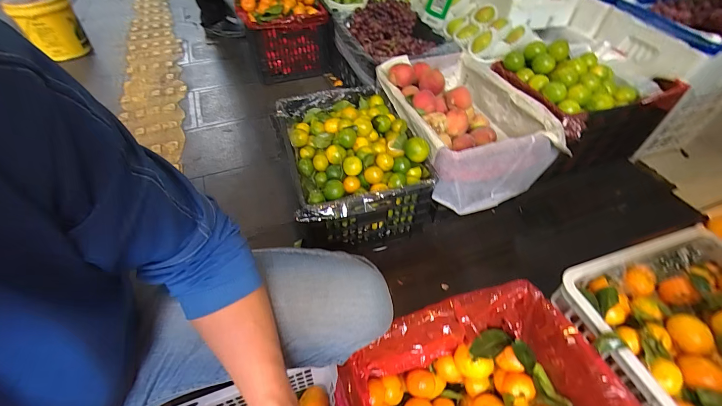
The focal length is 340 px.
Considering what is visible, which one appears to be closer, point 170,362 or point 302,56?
point 170,362

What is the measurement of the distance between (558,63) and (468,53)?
280 mm

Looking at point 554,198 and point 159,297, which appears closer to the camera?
point 159,297

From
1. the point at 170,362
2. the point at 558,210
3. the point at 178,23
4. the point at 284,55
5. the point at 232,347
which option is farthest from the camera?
the point at 178,23

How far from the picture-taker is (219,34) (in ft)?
5.535

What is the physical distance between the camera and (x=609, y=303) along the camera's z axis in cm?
52.6

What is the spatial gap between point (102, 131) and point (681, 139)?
71.44 inches

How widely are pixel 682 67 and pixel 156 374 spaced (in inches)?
58.79

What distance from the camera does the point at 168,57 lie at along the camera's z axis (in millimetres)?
1570

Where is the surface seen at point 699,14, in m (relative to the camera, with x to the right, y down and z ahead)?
(1.112, -0.620, 1.103)

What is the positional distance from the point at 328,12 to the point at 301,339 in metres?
1.304

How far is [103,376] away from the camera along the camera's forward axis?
315 millimetres

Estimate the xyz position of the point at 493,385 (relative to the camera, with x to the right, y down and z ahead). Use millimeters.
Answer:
(244, 335, 618)

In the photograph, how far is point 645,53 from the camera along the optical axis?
111.2 cm

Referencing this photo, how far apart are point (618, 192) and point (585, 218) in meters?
0.186

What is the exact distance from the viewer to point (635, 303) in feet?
1.843

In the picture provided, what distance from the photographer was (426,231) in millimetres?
979

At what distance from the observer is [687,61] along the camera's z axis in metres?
0.993

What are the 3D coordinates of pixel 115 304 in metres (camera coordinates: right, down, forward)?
(-0.226, 0.093, 0.309)

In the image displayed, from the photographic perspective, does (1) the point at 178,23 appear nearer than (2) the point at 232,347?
No

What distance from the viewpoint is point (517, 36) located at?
1130 millimetres

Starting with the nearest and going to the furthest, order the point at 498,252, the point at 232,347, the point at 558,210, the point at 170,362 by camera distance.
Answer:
the point at 232,347
the point at 170,362
the point at 498,252
the point at 558,210

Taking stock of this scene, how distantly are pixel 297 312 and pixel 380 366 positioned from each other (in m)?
0.226
